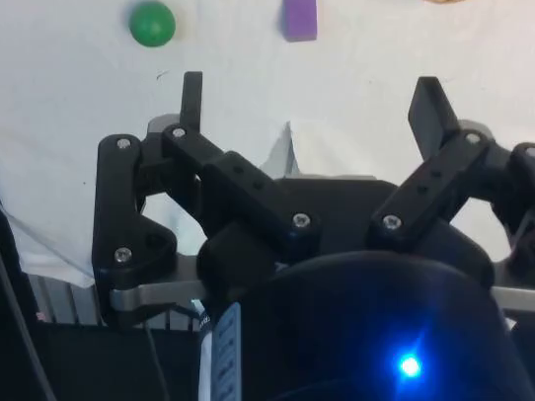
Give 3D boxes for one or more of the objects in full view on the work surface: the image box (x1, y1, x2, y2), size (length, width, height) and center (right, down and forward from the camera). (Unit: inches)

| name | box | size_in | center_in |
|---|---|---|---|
| green ball | [129, 0, 176, 47] | [1.5, 1.3, 1.6] | [-4.2, -6.7, 22.0] |

